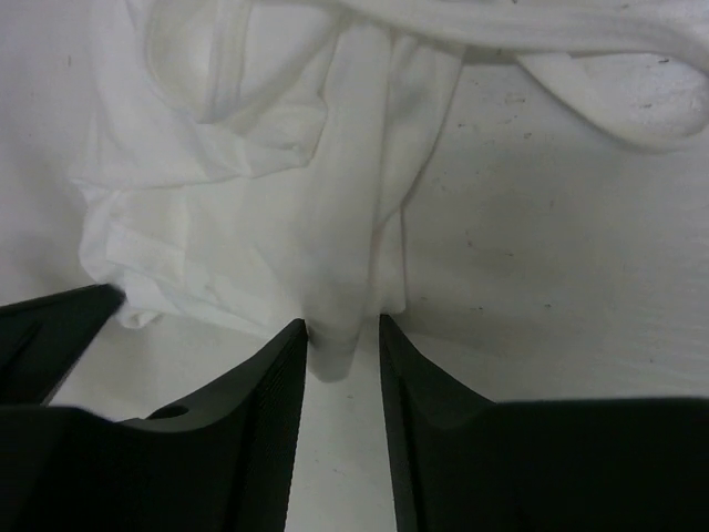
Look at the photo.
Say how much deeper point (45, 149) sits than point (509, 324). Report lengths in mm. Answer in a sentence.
Relative to the camera, point (45, 149) is deeper than point (509, 324) by 144mm.
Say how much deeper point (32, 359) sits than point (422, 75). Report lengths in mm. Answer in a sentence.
Relative to the camera, point (32, 359) is deeper than point (422, 75) by 85mm.
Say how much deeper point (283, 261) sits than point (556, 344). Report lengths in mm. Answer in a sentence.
Relative to the camera, point (283, 261) is deeper than point (556, 344) by 37mm.
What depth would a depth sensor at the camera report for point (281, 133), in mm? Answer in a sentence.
Seen from the camera, point (281, 133) lies at a depth of 139mm.
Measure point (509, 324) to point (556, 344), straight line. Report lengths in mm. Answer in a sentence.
Point (556, 344) lies at a distance from point (509, 324) of about 14mm.
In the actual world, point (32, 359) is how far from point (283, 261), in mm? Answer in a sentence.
Point (283, 261) lies at a distance from point (32, 359) of about 146mm.
